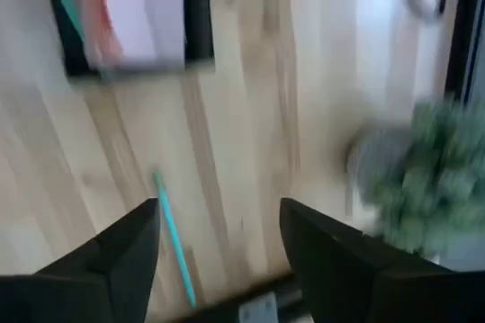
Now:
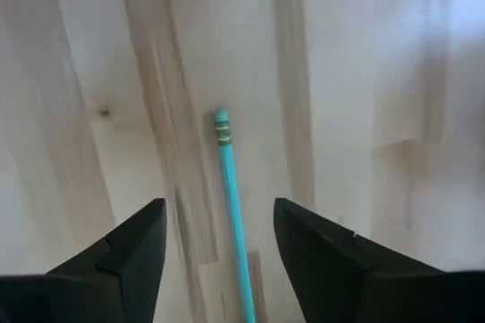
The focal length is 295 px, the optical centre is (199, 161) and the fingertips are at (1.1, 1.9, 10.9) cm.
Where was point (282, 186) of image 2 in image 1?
[201, 208]
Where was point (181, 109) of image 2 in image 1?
[133, 174]
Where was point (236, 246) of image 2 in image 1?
[175, 246]
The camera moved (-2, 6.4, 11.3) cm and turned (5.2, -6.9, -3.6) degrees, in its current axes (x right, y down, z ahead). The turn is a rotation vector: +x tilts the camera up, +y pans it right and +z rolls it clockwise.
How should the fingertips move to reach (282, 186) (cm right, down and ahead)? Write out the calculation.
Same point in image 1: (201, 208)
Lens distortion: small
With the camera's turn undone = (201, 208) rotated by (-5.2, 6.9, 3.6) degrees = (233, 238)
Disparity in y = 238 − 186 = 52 px
Pixels from centre = 238 − 161 = 77 px
Depth = (focal length × move down − pixels from centre × move ahead) / disparity = (295 × 6.4 − 77 × 11.3) / 52 = (1888 − 870.1) / 52 = 1017.9 / 52 = 19.6 cm
Right of the camera = (x − centre x) × depth / focal length = (282 − 199) × 19.6 / 295 = 5.5 cm
Down from the camera = (y − centre y) × depth / focal length = (186 − 161) × 19.6 / 295 = 1.7 cm
Offset = (right, down, depth) − fingertips = (5.5, 1.7, 19.6) − (1.1, 1.9, 10.9) = (4.4, -0.2, 8.7) cm
If I closed now, would that point be between the fingertips? no
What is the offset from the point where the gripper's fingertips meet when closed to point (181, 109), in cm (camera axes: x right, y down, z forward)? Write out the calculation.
Same point in image 1: (133, 174)
Lens distortion: small
With the camera's turn undone = (133, 174) rotated by (-5.2, 6.9, 3.6) degrees = (168, 197)
Disparity in y = 197 − 109 = 88 px
Pixels from centre = 197 − 161 = 36 px
Depth = (focal length × move down − pixels from centre × move ahead) / disparity = (295 × 6.4 − 36 × 11.3) / 88 = (1888 − 406.8) / 88 = 1481.2 / 88 = 16.8 cm
Right of the camera = (x − centre x) × depth / focal length = (181 − 199) × 16.8 / 295 = -1.0 cm
Down from the camera = (y − centre y) × depth / focal length = (109 − 161) × 16.8 / 295 = -3.0 cm
Offset = (right, down, depth) − fingertips = (-1.0, -3.0, 16.8) − (1.1, 1.9, 10.9) = (-2.1, -4.9, 5.9) cm
If I closed now, would that point be between the fingertips? no
